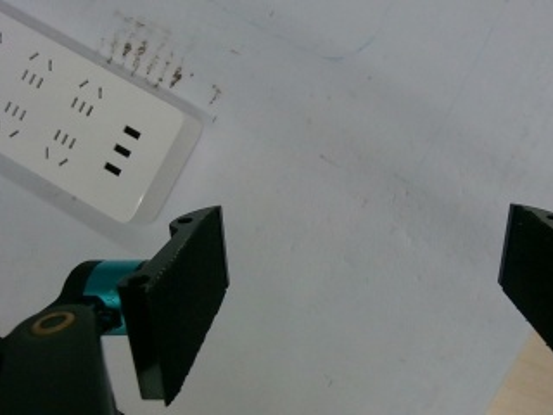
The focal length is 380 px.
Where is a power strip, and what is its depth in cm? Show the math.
Pixel: (76, 123)
Opposite edges: (24, 165), (86, 57)
Size in the image = √((86 - 24)² + (165 - 57)²) = 125 px
Real size ≈ 8.5 cm
Distance from the camera = focal length × real size / size in the image = 380 × 8.5 / 125 = 25.8 cm
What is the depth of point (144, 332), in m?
0.066
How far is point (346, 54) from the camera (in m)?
0.270
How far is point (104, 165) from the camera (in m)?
0.250
